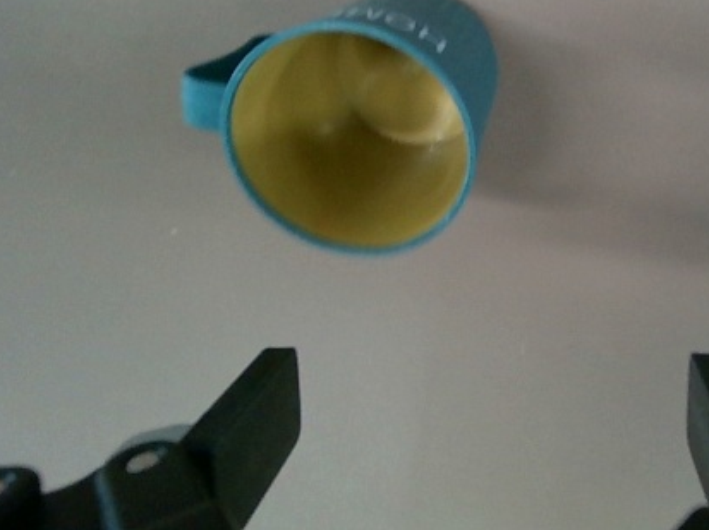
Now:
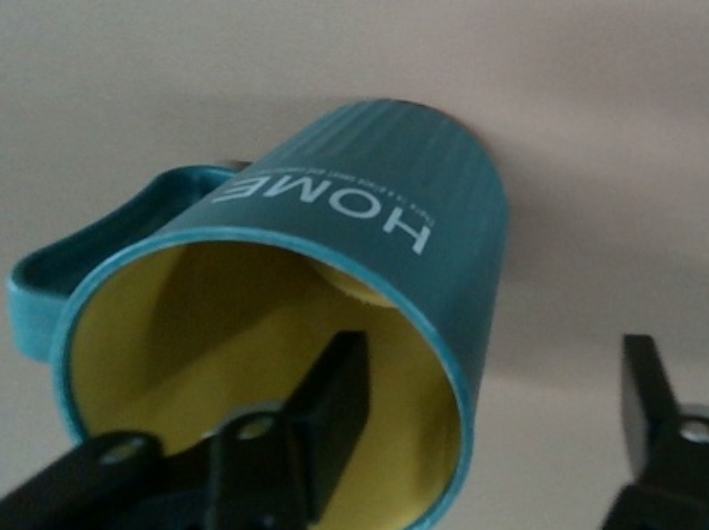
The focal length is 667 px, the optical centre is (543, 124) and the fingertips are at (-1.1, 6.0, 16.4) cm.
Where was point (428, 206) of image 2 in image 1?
[444, 34]
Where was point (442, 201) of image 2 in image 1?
[453, 34]
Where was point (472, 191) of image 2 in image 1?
[473, 37]
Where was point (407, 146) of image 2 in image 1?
[428, 6]
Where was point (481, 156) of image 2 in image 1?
[478, 22]
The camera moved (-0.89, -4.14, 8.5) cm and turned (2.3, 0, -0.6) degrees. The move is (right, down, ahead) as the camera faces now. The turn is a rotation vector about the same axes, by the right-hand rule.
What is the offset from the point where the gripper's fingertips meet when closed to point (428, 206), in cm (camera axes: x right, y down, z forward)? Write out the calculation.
Match in image 1: (444, 34)
Lens distortion: small
With the camera's turn undone = (444, 34) rotated by (-2.3, 0, 0.6) degrees = (445, 60)
Parallax in y = 60 - 206 = -146 px
Pixels from centre = 60 - 124 = -64 px
Depth = (focal length · move down - pixels from centre · move ahead) / parallax = (667 · (-4.14) - (-64) · 8.5) / (-146) = (-2761.38 - (-544)) / (-146) = -2217.38 / (-146) = 15.2 cm
Right of the camera = (x - centre x) · depth / focal length = (428 - 543) · 15.2 / 667 = -2.6 cm
Down from the camera = (y - centre y) · depth / focal length = (206 - 124) · 15.2 / 667 = 1.9 cm
Offset = (right, down, depth) - fingertips = (-2.6, 1.9, 15.2) - (-1.1, 6.0, 16.4) = (-1.5, -4.1, -1.2) cm
Between the fingers? no
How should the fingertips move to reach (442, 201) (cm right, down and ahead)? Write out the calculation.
Match in image 1: (453, 34)
Lens distortion: small
With the camera's turn undone = (453, 34) rotated by (-2.3, 0, 0.6) degrees = (454, 60)
Parallax in y = 60 - 201 = -141 px
Pixels from centre = 60 - 124 = -64 px
Depth = (focal length · move down - pixels from centre · move ahead) / parallax = (667 · (-4.14) - (-64) · 8.5) / (-141) = (-2761.38 - (-544)) / (-141) = -2217.38 / (-141) = 15.7 cm
Right of the camera = (x - centre x) · depth / focal length = (442 - 543) · 15.7 / 667 = -2.4 cm
Down from the camera = (y - centre y) · depth / focal length = (201 - 124) · 15.7 / 667 = 1.8 cm
Offset = (right, down, depth) - fingertips = (-2.4, 1.8, 15.7) - (-1.1, 6.0, 16.4) = (-1.3, -4.2, -0.7) cm
Between the fingers? no
